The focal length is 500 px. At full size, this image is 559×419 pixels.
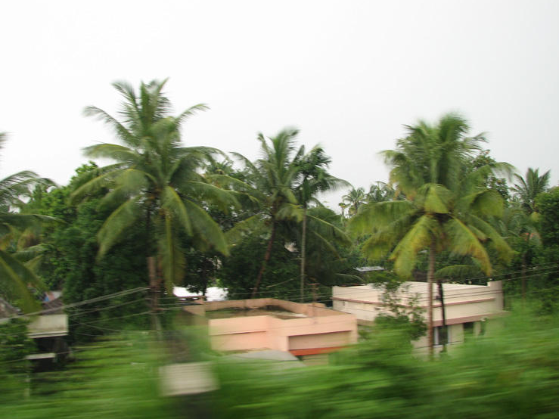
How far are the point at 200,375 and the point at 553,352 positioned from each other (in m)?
2.17

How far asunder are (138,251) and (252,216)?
580cm

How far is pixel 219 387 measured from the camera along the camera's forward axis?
2.43 m

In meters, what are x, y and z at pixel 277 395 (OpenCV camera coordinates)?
(-0.01, 0.90, 2.43)

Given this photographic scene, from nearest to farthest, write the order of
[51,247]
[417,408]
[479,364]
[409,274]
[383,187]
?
[417,408] < [479,364] < [409,274] < [51,247] < [383,187]

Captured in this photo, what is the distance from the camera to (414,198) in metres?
14.9

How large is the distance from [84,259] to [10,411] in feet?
49.9

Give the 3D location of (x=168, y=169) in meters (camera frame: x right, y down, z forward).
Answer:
(-3.48, -1.27, 15.61)

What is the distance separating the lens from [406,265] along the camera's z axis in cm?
1392

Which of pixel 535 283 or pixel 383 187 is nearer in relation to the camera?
pixel 535 283

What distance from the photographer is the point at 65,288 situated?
1698cm

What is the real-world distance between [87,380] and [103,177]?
13.6m

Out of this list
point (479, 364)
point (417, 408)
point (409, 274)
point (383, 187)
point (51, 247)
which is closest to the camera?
point (417, 408)

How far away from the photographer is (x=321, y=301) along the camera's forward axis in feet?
79.9

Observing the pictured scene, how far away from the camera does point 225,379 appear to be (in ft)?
8.24

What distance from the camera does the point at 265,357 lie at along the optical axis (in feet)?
10.6

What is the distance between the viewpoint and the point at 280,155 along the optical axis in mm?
21564

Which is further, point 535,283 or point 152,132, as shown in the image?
point 535,283

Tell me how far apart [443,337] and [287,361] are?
14.9 m

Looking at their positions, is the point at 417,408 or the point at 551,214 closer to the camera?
the point at 417,408

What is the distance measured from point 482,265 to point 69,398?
13489 millimetres

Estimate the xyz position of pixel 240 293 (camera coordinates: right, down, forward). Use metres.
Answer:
(-1.79, 3.87, 23.19)

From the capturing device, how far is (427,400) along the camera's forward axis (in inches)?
102
